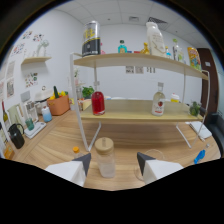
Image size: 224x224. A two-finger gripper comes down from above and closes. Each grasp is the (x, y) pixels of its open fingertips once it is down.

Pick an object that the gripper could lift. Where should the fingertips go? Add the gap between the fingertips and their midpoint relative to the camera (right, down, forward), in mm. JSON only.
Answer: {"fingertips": [[91, 153], [118, 149]], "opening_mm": 61, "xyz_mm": [-15, 86, 178]}

